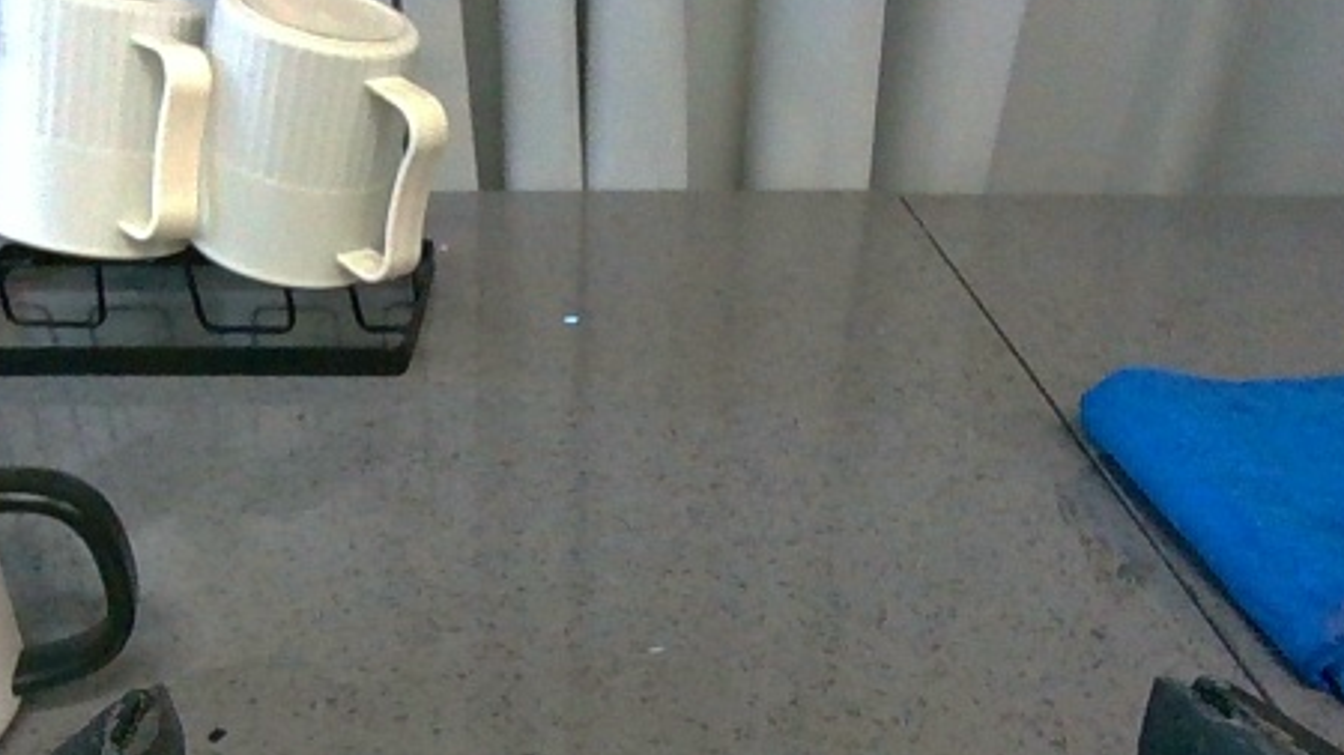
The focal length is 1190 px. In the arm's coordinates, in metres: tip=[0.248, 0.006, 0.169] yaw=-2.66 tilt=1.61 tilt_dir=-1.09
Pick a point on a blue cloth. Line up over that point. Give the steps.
Blue cloth: pixel (1321, 505)
Going straight down, the gripper lands: below the image
Offset right in the image: about 0.241 m
Offset up in the image: about 0.247 m
Image right, in the arm's axes = (cos(yaw), sin(yaw)) = (cos(-2.66), sin(-2.66)) = (-0.886, -0.463)
Image up, in the arm's axes = (-sin(yaw), cos(yaw)) = (0.463, -0.886)
Move = offset right * image right + offset up * image up = 0.241 * (-0.886, -0.463) + 0.247 * (0.463, -0.886) = (-0.099, -0.330) m
Goal = tip + move = (0.248, 0.006) + (-0.099, -0.330) = (0.149, -0.324) m
Distance to move = sqrt((-0.099)^2 + (-0.330)^2) = 0.345 m
Already lined up (within 0.02 m)? 0.345 >= 0.02, so no
